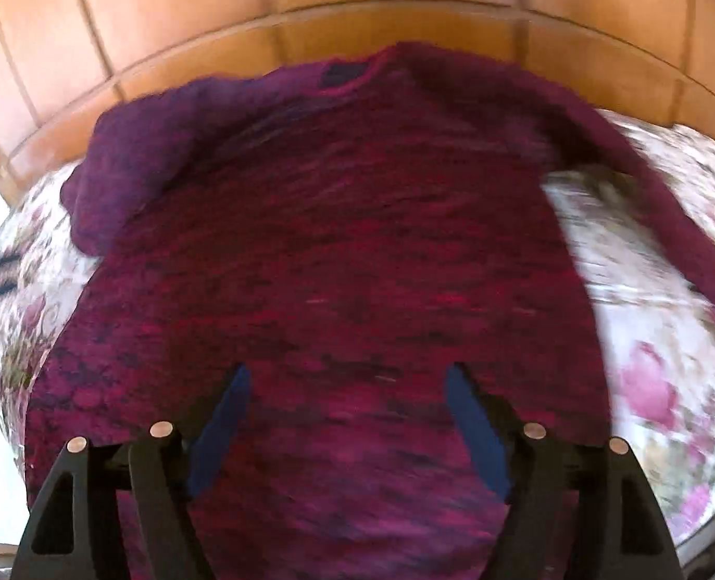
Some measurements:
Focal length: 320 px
Does the spot at pixel 95,108 appear closer to the camera than the spot at pixel 76,291 in this picture? True or false? False
distance from camera to the spot at pixel 488,53, in m? No need to be exact. Leave out the unit. 0.38
which of the spot at pixel 461,111 and the spot at pixel 443,29 does the camera see from farther away spot at pixel 443,29
how far is the spot at pixel 492,49 from the spot at pixel 76,291 in real life
Give it in m. No need to be exact. Leave out the unit. 0.70
Depth reading at the spot at pixel 492,49, in m? No need to be exact. Leave out the unit. 0.37
Range to the spot at pixel 584,91, in m? No need to be exact. Leave out the unit. 0.38
In the actual world, the spot at pixel 95,108 is how far from the spot at pixel 488,53, in m? No need to be exact. Leave out the unit. 0.84
